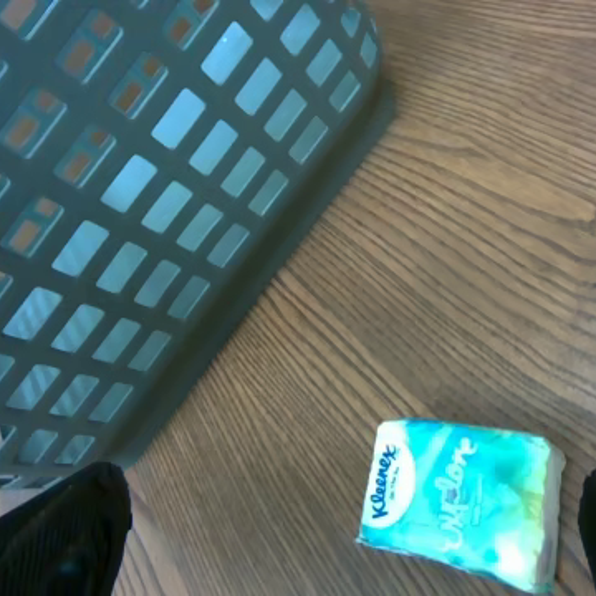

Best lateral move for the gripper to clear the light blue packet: left.
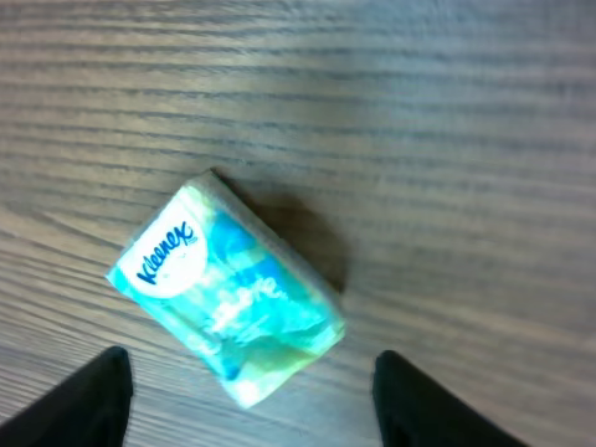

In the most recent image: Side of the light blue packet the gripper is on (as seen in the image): right
